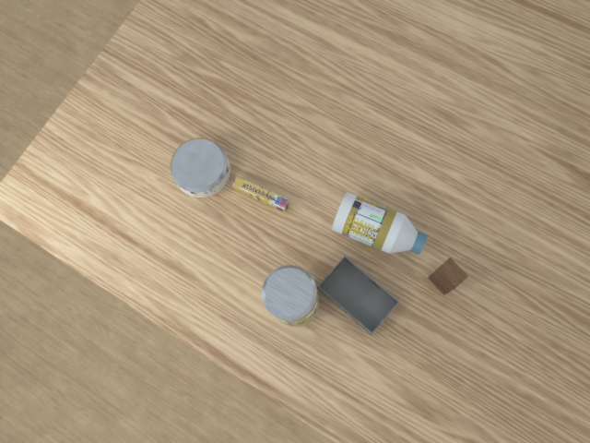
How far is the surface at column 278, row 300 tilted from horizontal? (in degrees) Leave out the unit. 0
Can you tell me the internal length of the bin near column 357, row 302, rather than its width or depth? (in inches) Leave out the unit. 4
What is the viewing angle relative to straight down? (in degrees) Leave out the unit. 15
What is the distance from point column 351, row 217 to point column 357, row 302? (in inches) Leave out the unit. 5
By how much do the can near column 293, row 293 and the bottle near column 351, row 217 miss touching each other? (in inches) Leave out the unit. 3
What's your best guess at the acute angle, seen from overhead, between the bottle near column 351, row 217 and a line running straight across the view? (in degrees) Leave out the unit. 24
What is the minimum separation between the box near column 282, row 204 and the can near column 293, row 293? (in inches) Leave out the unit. 4
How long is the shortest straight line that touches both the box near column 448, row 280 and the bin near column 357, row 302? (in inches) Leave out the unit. 2
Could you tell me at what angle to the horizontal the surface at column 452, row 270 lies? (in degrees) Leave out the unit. 0
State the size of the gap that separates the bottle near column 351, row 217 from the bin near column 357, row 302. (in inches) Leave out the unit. 1
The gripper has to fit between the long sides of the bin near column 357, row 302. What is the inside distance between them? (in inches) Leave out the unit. 2
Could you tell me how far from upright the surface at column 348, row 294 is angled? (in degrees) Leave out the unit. 90
